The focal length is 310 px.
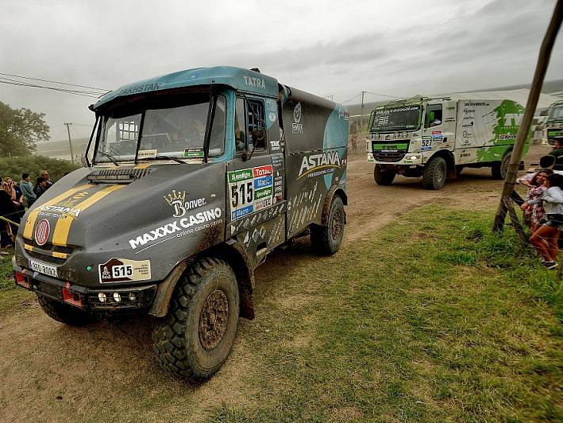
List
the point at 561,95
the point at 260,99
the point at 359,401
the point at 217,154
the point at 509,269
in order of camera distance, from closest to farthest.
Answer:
1. the point at 359,401
2. the point at 217,154
3. the point at 260,99
4. the point at 509,269
5. the point at 561,95

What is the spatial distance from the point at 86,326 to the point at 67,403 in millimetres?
1239

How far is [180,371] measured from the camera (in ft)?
8.87

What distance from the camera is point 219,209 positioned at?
10.0 feet

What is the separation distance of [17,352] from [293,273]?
3.66 meters

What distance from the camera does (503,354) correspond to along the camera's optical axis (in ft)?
9.97

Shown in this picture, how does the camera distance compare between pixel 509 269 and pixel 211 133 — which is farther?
pixel 509 269

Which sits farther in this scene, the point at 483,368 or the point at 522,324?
the point at 522,324

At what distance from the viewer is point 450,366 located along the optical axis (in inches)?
116

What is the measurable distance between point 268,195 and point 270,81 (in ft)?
4.81

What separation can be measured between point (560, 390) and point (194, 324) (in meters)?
3.11

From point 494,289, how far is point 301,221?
2.78 metres

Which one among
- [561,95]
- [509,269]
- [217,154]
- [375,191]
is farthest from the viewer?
[561,95]

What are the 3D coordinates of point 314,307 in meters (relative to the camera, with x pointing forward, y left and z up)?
(4.12, -0.43, -1.27)

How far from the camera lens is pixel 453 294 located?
4169 millimetres

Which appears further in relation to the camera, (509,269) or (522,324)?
(509,269)

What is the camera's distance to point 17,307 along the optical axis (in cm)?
449

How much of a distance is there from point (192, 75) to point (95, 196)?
154 cm

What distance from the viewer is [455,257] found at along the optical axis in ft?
17.1

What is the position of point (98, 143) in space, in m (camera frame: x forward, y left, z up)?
(3.84, 2.28, 0.84)

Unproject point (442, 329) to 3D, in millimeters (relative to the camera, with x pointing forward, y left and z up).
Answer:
(3479, -1790, -1310)

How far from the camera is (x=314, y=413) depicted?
8.29 feet

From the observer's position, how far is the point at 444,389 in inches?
105
